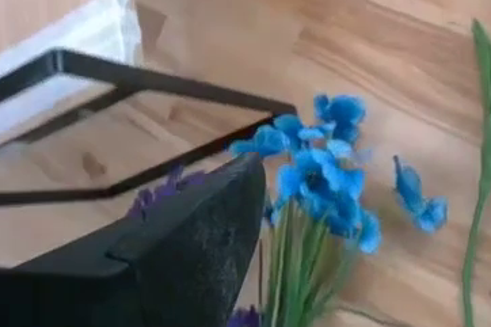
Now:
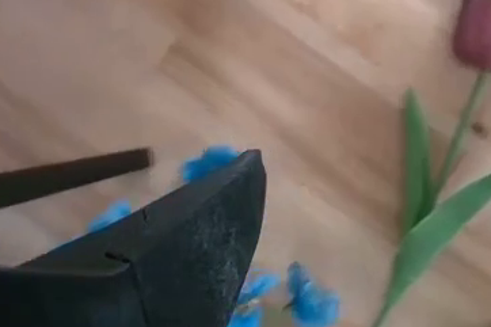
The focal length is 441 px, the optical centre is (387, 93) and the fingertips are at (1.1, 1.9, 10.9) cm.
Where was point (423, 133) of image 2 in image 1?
out of view
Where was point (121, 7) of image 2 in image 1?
[266, 17]
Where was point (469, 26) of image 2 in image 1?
out of view
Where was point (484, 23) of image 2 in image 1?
out of view
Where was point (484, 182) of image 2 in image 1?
out of view
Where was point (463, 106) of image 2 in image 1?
out of view
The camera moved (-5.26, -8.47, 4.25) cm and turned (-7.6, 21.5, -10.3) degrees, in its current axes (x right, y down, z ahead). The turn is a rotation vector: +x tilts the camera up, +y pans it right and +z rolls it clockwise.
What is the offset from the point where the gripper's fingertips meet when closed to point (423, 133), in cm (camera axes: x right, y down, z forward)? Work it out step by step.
Same point in image 1: out of view, so can't triangulate
Estimated depth: about 24.7 cm
Right of the camera = (x - centre x) * depth / focal length = (423 - 387) * 24.7 / 441 = 2.0 cm
Down from the camera = (y - centre y) * depth / focal length = (133 - 93) * 24.7 / 441 = 2.2 cm
Offset = (right, down, depth) - fingertips = (2.0, 2.2, 24.7) - (1.1, 1.9, 10.9) = (0.9, 0.3, 13.8) cm
Between the fingers? no
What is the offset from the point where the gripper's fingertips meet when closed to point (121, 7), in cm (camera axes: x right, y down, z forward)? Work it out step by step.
Same point in image 1: (266, 17)
Lens distortion: small
Without the rotation = (266, 17) rotated by (7.6, -21.5, 10.3) degrees = (75, -111)
Disparity in y = -111 - 7 = -118 px
Pixels from centre = -111 - 93 = -204 px
Depth = (focal length * move down - pixels from centre * move ahead) / disparity = (441 * (-8.47) - (-204) * 4.25) / (-118) = (-3735.27 - (-867)) / (-118) = -2868.27 / (-118) = 24.3 cm
Right of the camera: about -14.8 cm
Down from the camera: about -4.8 cm
Offset = (right, down, depth) - fingertips = (-14.8, -4.8, 24.3) - (1.1, 1.9, 10.9) = (-15.9, -6.7, 13.4) cm
Between the fingers? no
